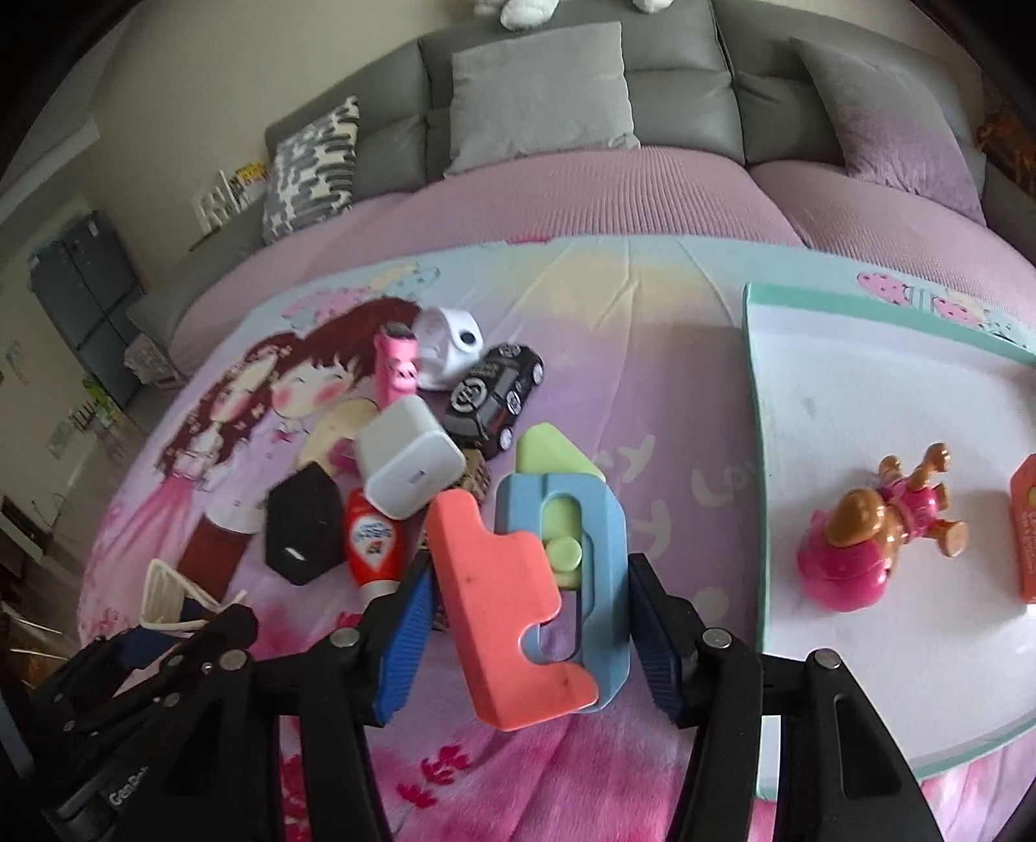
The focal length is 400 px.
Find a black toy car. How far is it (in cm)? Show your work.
Location: (487, 401)
Opposite edges: (460, 381), (521, 410)
Apparent size = sqrt((521 - 460)^2 + (410 - 381)^2) = 68 px
Actual size: about 3.4 cm
Depth = focal length * actual size / apparent size = 400 * 3.4 / 68 = 20.0 cm
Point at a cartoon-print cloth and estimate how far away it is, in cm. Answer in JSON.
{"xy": [634, 322], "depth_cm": 22.5}
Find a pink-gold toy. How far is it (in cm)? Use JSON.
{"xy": [847, 559], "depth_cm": 8.6}
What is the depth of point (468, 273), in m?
0.321
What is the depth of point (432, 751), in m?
0.114
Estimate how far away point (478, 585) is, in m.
0.099
